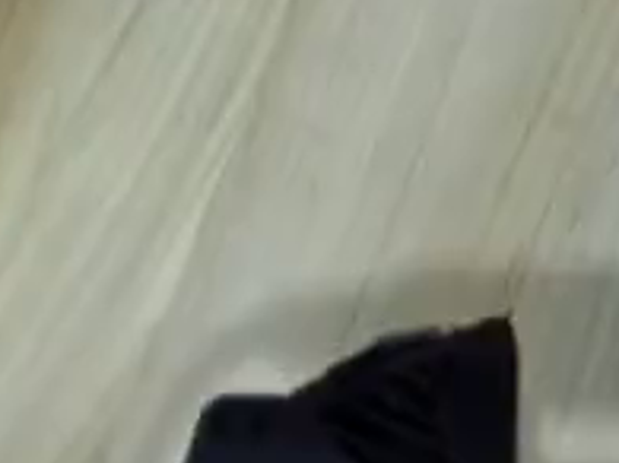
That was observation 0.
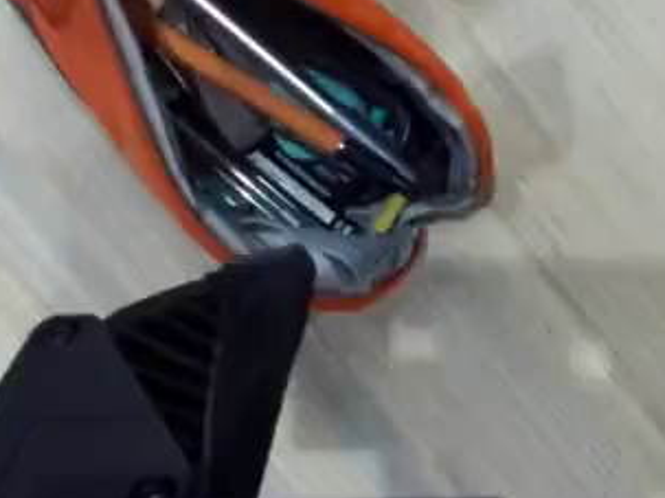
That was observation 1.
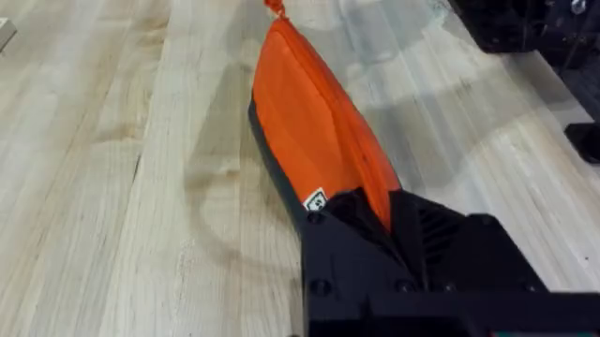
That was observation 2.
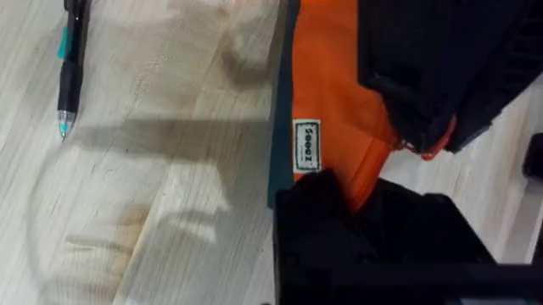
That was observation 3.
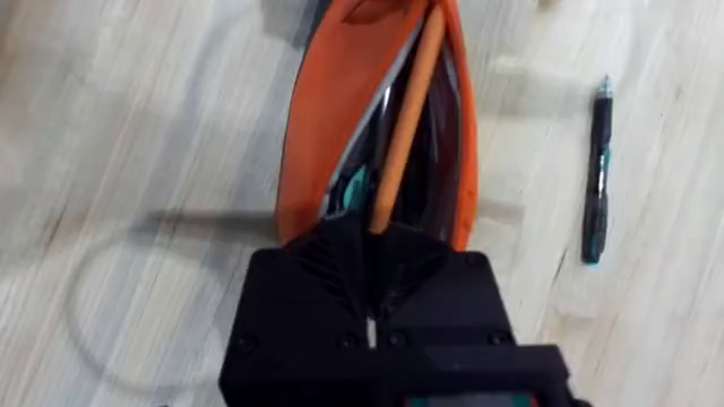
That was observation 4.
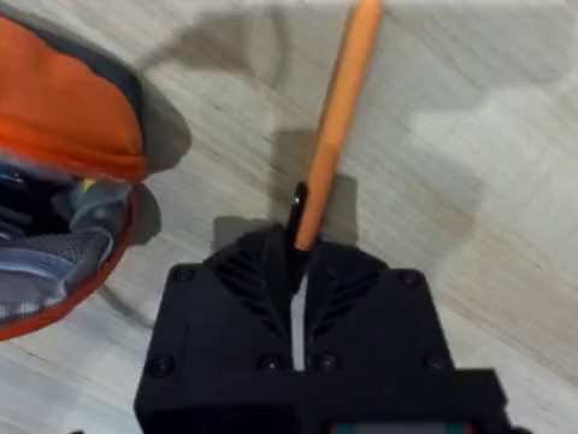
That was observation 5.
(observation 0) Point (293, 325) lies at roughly 11.2 inches from the camera.
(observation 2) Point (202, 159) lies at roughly 12.2 inches from the camera.
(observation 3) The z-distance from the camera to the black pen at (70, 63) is 8.5 inches.
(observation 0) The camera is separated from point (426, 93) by 11.2 inches.
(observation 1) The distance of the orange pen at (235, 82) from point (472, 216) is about 4.7 inches.
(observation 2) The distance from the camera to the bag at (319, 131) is 8.5 inches.
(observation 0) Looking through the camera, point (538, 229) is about 10.6 inches away.
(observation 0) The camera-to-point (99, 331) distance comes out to 11.7 inches.
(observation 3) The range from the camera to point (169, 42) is 9.4 inches.
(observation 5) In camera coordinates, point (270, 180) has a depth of 7.8 inches.
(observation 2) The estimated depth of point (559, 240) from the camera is 10.6 inches.
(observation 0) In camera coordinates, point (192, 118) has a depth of 11.9 inches.
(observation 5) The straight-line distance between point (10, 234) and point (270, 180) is 4.2 inches.
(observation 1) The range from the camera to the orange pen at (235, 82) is 12.9 inches.
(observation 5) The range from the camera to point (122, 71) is 7.0 inches.
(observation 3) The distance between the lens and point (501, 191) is 11.9 inches.
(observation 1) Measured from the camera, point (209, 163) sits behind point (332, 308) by 2.1 inches.
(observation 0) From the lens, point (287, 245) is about 11.3 inches away.
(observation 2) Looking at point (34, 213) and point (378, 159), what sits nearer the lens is point (378, 159).
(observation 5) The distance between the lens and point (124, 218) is 7.1 inches.
